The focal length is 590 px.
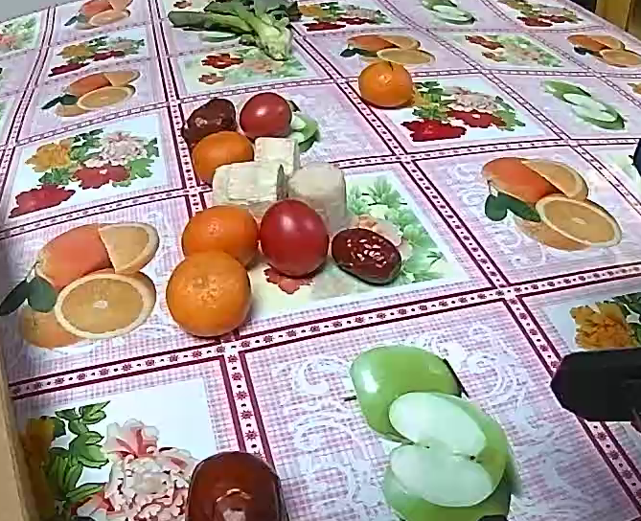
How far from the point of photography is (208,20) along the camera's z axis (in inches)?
21.52

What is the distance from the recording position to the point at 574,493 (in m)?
0.18

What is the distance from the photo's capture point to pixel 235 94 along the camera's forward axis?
41.7 cm

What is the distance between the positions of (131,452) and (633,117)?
43.4 cm

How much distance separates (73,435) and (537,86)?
42.1 cm

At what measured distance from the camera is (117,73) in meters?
0.47

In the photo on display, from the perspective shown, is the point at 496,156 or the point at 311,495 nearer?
the point at 311,495

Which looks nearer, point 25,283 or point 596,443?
point 596,443

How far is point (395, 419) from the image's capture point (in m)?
0.20

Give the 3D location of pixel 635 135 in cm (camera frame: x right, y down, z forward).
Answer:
(23.5, -10.3, 39.3)

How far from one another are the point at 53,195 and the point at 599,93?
0.42 m

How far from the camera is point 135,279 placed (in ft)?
0.87

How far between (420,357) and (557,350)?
6.0 centimetres

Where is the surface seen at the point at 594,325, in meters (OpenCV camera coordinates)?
(0.122, 0.024, 0.242)

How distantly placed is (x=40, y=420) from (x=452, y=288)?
0.593 feet

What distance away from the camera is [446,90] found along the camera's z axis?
1.407 feet

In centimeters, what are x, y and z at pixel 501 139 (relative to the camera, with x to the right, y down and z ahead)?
(11.7, -8.2, 36.9)

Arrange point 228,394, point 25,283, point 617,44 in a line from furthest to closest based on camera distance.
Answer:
point 617,44 > point 25,283 > point 228,394

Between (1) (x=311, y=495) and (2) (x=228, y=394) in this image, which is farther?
(2) (x=228, y=394)

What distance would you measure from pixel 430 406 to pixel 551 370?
0.06 m

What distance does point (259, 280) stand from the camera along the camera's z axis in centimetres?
26.1

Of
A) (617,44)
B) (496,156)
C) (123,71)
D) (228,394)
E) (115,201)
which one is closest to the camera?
(228,394)

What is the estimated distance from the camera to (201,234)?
9.70 inches
